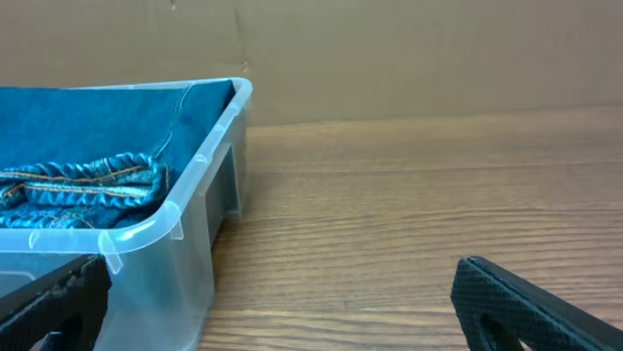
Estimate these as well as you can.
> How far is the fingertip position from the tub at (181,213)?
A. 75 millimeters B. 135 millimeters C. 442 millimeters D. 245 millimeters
B. 135 millimeters
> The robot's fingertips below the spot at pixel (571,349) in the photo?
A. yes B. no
B. no
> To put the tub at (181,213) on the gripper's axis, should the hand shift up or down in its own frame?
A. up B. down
B. down
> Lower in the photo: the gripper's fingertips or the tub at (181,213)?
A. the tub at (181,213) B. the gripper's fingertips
B. the gripper's fingertips
